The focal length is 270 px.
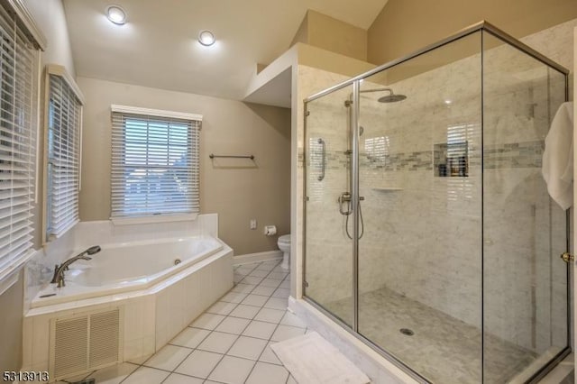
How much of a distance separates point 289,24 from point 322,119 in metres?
1.12

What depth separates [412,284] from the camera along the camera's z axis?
249 centimetres

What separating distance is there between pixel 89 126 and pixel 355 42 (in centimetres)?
293

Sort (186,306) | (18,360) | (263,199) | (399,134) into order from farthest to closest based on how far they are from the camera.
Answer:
(263,199) → (399,134) → (186,306) → (18,360)

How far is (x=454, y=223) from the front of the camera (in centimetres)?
217

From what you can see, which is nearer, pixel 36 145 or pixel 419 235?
pixel 36 145

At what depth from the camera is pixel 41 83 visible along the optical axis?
1.79 m

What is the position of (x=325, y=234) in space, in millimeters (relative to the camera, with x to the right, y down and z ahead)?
(335, 383, 2438)

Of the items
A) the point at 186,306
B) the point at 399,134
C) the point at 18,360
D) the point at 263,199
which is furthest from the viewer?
the point at 263,199

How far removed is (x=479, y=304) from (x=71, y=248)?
11.8ft

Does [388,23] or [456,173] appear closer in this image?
[456,173]

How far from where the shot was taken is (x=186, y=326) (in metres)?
2.12

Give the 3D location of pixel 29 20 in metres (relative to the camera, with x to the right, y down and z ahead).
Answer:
(-1.30, -0.86, 1.36)

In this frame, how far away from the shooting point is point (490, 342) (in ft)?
5.42

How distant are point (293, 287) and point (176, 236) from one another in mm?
1640

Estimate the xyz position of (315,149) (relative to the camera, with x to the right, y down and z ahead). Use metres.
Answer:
(0.25, -0.38, 2.45)

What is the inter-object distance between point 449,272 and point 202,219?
8.77 ft

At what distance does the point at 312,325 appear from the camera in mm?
2133

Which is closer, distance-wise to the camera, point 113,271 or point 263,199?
point 113,271

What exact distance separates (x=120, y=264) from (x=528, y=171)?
3.53 metres

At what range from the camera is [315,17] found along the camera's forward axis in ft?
8.71

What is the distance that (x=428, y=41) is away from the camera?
241cm

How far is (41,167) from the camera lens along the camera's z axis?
1.79 m
